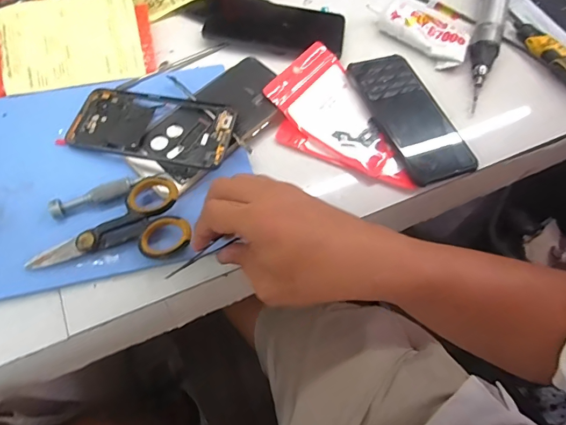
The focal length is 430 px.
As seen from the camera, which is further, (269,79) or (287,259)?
(269,79)

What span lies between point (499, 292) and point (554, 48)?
332 mm

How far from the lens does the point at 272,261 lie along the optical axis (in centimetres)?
29.9

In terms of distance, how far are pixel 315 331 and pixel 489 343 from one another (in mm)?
261

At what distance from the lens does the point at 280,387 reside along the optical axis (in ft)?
1.966

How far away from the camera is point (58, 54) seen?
1.456ft

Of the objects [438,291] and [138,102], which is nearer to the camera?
[438,291]

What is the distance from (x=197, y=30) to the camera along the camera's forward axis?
19.42 inches

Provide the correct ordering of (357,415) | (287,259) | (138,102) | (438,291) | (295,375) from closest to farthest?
(287,259)
(438,291)
(138,102)
(357,415)
(295,375)

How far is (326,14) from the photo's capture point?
51.5 centimetres

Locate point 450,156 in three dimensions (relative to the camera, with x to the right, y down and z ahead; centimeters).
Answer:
(17.1, -6.0, 44.7)

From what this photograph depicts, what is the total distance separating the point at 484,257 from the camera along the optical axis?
36.6 centimetres

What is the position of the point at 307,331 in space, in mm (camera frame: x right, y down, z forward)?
(31, 159, 606)

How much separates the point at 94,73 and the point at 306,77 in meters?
0.238

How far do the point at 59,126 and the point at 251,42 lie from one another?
23.4 cm

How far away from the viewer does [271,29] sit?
495mm

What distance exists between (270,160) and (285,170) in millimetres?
19

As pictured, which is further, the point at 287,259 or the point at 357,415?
the point at 357,415

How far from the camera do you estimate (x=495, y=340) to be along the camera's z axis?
38.1 cm

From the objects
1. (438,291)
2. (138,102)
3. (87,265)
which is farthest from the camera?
(138,102)

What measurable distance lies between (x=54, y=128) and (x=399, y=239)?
351 mm

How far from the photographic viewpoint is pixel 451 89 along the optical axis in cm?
49.5

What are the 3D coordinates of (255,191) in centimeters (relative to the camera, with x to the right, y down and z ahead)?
(-2.1, -1.7, 31.8)
